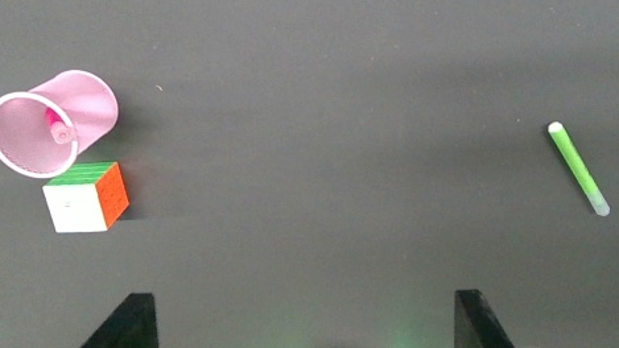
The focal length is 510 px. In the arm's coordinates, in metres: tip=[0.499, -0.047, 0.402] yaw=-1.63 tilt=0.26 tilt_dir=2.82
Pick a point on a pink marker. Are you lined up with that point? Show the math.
Pink marker: at (58, 125)
Where the gripper would land: (353, 62)
Gap right in the image ~ -0.296 m
Gap up in the image ~ -0.046 m
Image right, in the arm's axes = (cos(yaw), sin(yaw)) = (cos(-1.63), sin(-1.63)) = (-0.059, -0.998)
Image up, in the arm's axes = (-sin(yaw), cos(yaw)) = (0.998, -0.059)
Move = gap right * image right + gap up * image up = -0.296 * (-0.059, -0.998) + (-0.046) * (0.998, -0.059) = (-0.028, 0.298) m
New position = tip + move = (0.499, -0.047) + (-0.028, 0.298) = (0.471, 0.251) m
Distance to move = sqrt((-0.028)**2 + 0.298**2) = 0.299 m
Lined up (within 0.02 m)? 0.299 >= 0.02, so no
